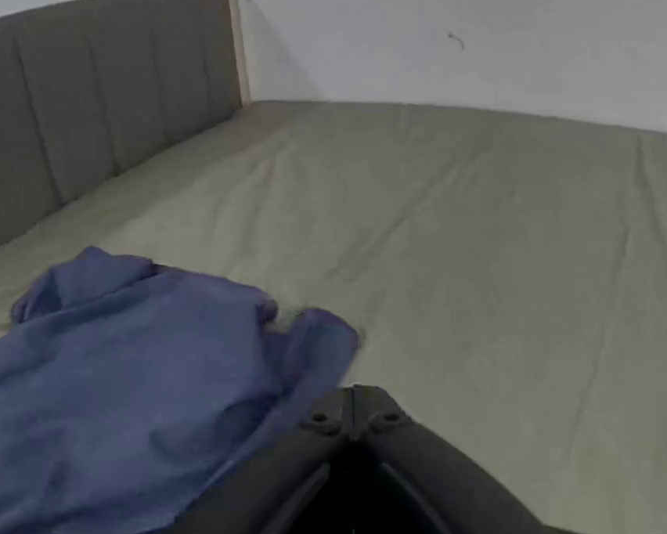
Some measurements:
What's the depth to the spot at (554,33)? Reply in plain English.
I'd say 810 millimetres.

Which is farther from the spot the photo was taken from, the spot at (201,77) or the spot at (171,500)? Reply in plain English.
Looks like the spot at (201,77).

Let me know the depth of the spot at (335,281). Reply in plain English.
It's about 478 millimetres away.

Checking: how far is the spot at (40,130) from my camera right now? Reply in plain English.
The depth is 635 millimetres.

